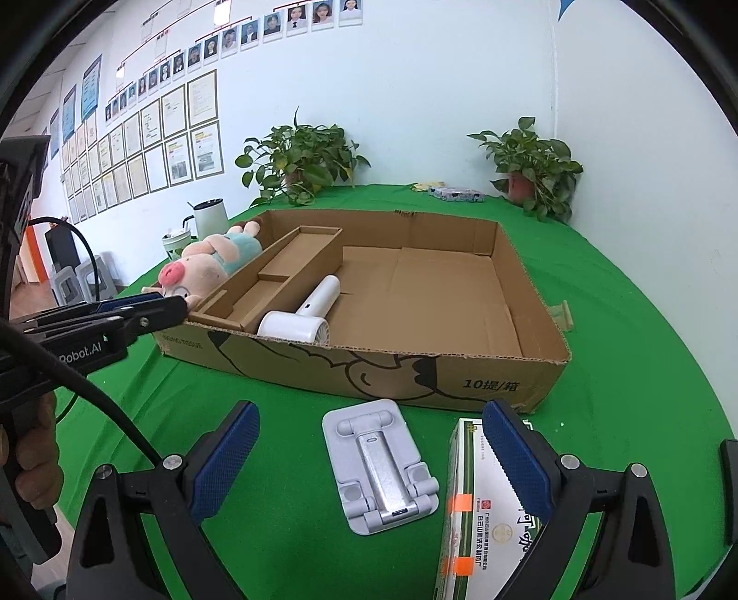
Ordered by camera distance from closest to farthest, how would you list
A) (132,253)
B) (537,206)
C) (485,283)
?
(485,283), (537,206), (132,253)

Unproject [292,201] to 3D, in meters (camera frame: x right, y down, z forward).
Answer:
(-0.312, -0.467, 1.025)

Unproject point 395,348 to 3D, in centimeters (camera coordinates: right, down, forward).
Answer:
(2.8, 3.3, 33.5)

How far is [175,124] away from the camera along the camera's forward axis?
122.2 cm

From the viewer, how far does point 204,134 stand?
49.64 inches

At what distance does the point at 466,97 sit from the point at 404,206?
715mm

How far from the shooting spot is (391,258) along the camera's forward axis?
53.2cm

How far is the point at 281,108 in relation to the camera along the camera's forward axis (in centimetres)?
114.3

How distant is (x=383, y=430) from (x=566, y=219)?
117.1 centimetres

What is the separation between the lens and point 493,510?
0.143 metres

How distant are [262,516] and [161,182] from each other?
229.7 centimetres

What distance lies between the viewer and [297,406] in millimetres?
270

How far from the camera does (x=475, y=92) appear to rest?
3.102 ft

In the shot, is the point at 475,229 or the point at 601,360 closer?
the point at 601,360

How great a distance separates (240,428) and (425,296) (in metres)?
0.365

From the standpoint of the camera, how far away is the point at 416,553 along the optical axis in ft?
0.513

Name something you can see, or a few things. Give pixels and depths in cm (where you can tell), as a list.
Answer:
- shallow cardboard box (379,368): 23.7 cm
- folded grey phone stand (381,466): 19.7 cm
- table (622,323)

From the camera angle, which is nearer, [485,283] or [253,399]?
[253,399]
